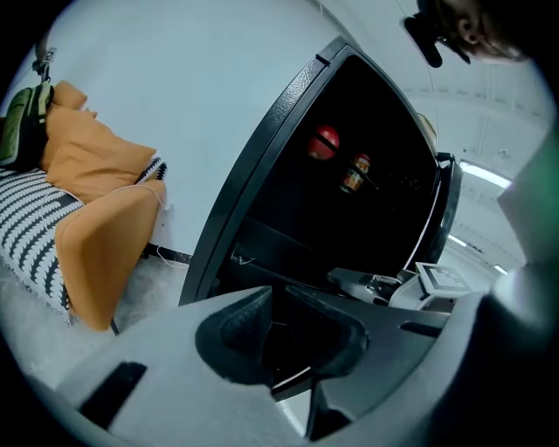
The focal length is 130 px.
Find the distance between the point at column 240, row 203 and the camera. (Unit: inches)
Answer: Around 4.9 in.
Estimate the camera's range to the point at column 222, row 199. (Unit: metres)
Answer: Around 0.121 m.
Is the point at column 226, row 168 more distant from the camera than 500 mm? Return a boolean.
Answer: True
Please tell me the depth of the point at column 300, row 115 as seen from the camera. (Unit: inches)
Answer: Around 4.5 in.
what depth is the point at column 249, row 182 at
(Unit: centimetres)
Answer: Around 12.1 cm.
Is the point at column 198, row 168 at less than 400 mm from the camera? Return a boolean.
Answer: False
